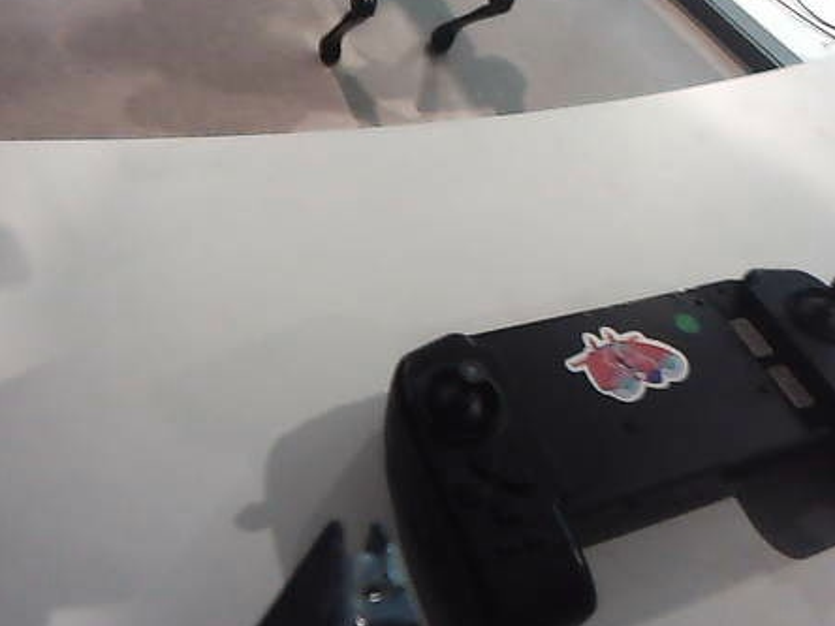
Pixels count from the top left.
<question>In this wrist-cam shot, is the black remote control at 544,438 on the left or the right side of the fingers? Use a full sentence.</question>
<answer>Aligning the TCP with the black remote control at 544,438 requires a shift to the right.</answer>
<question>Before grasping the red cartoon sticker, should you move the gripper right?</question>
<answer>Yep.</answer>
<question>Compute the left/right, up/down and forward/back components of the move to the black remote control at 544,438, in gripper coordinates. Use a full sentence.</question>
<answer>The TCP reaches the black remote control at 544,438 after a tool-frame translation of 49 mm to the right, 145 mm down and 171 mm forward.</answer>
